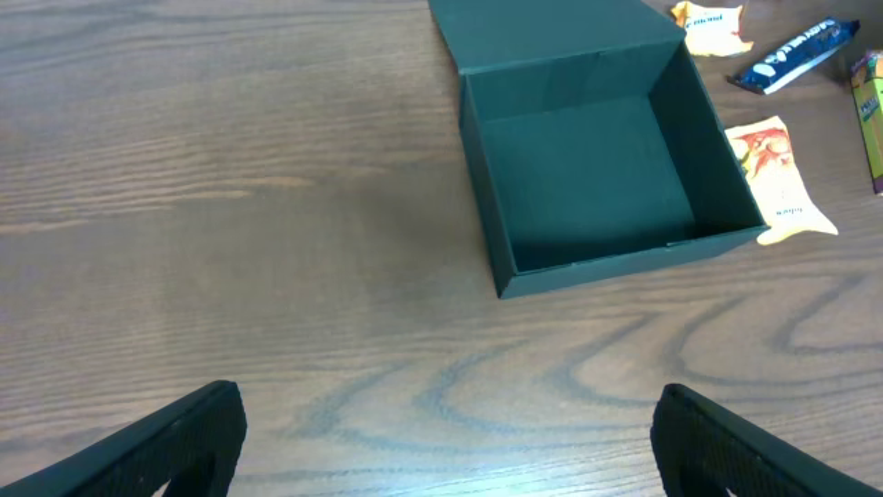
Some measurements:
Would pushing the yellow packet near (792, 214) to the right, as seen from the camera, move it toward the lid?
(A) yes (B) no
(B) no
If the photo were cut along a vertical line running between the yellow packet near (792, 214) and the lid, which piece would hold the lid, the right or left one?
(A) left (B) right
(A) left
